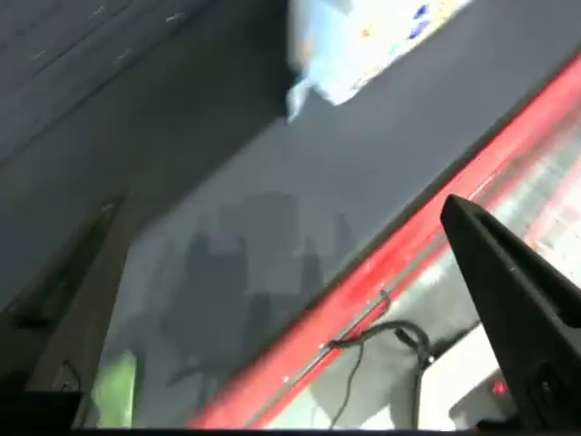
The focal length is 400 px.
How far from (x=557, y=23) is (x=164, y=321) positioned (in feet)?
1.344

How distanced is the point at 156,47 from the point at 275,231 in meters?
0.219

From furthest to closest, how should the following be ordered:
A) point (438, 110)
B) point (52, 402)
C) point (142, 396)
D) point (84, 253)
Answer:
point (438, 110) → point (142, 396) → point (84, 253) → point (52, 402)

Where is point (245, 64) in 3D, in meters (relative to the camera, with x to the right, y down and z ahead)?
(-0.043, -0.145, 0.377)

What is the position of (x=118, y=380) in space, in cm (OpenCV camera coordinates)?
(-12.8, 12.1, 28.4)

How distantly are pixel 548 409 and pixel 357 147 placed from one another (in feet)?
0.871

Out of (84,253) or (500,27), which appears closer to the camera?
(84,253)

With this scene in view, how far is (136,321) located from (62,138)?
0.190 metres

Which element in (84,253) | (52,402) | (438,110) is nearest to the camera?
(52,402)

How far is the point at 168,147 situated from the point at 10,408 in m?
0.315

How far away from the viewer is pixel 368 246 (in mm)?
306

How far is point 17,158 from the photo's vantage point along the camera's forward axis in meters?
0.346

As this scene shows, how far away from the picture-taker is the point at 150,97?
37.2cm

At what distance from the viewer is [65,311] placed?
78 mm

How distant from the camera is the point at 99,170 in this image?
0.349 meters

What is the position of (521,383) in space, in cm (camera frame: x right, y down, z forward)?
(5.3, 3.8, 9.4)

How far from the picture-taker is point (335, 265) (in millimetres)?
302

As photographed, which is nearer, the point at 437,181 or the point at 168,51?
the point at 437,181

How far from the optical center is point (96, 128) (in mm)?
363

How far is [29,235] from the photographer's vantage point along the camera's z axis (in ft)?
1.094

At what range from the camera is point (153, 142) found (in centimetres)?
35.5
